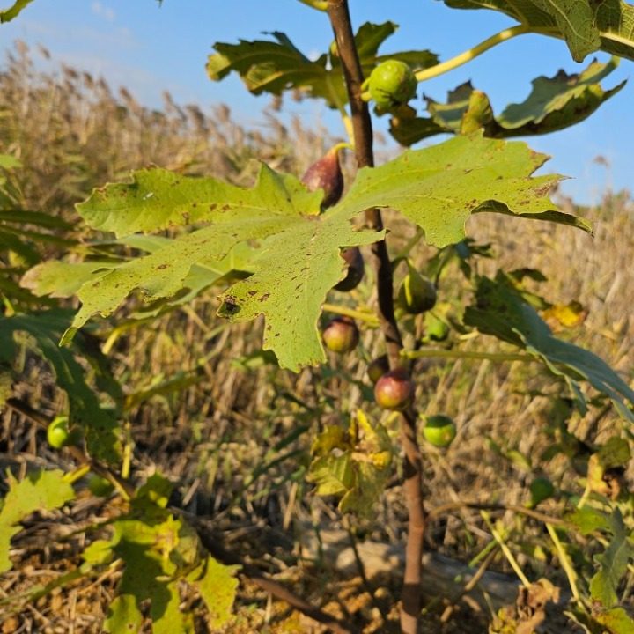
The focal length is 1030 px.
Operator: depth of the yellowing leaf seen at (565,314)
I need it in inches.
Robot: Around 41.1 in.
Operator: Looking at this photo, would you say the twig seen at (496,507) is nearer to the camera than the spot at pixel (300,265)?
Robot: no
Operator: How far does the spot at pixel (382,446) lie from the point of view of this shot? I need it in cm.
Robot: Roughly 86.0 cm.
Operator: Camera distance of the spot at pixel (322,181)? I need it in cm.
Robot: Around 83.0 cm.
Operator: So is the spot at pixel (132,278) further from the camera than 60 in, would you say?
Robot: no
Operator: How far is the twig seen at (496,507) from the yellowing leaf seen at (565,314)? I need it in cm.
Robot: Around 24.2 cm.
